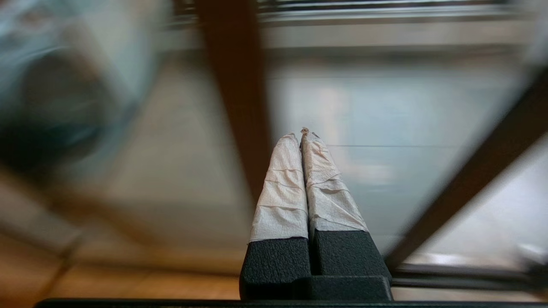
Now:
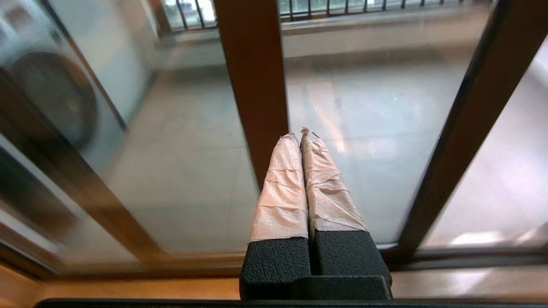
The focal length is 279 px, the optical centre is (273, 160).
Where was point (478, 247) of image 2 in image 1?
[467, 270]
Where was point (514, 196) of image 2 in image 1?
[509, 218]
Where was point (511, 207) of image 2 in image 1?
[504, 230]
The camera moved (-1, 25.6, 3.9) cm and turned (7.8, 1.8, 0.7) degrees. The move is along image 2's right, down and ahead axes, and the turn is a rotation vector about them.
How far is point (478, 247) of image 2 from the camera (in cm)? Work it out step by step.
In image 1: (467, 270)
Lens distortion: small
With the camera's turn undone = (467, 270) rotated by (-7.8, -1.8, -0.7) degrees = (468, 311)
Shift in y = 311 - 247 = 64 px
Pixels from centre = 311 - 160 = 151 px
Depth = (focal length * move down - pixels from centre * move ahead) / shift = (279 * 25.6 - 151 * 3.9) / 64 = (7142.4 - 588.9) / 64 = 6553.5 / 64 = 102.4 cm
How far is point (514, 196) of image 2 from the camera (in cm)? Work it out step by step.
In image 1: (509, 218)
Lens distortion: small
With the camera's turn undone = (509, 218) rotated by (-7.8, -1.8, -0.7) degrees = (504, 254)
Shift in y = 254 - 196 = 58 px
Pixels from centre = 254 - 160 = 94 px
Depth = (focal length * move down - pixels from centre * move ahead) / shift = (279 * 25.6 - 94 * 3.9) / 58 = (7142.4 - 366.6) / 58 = 6775.8 / 58 = 116.8 cm
